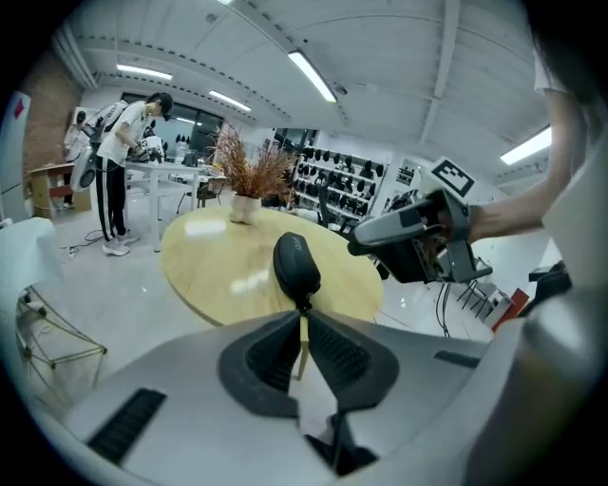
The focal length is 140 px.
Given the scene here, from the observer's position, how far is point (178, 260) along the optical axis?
18.5cm

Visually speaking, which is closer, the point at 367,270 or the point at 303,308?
the point at 303,308

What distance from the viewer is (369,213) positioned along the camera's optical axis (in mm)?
3036

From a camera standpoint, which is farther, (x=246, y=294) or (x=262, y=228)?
(x=262, y=228)

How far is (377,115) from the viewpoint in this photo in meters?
2.18

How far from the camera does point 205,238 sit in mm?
266

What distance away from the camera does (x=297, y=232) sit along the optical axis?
0.49 meters

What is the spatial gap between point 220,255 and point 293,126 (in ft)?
16.61

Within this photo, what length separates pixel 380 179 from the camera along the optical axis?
8.379 feet

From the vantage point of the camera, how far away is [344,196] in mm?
2955

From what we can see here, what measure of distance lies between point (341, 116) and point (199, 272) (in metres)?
3.93

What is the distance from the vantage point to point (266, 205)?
2381 millimetres

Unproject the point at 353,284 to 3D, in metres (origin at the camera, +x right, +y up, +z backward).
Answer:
(0.108, -0.097, -0.303)

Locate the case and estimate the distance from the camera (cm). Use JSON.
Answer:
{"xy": [295, 266], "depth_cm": 20.1}

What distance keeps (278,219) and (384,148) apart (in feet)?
14.88

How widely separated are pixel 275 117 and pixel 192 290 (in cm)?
500.9

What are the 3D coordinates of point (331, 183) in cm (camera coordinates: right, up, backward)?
(57.6, 127.2, -303.2)

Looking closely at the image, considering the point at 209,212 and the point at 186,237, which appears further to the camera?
the point at 209,212
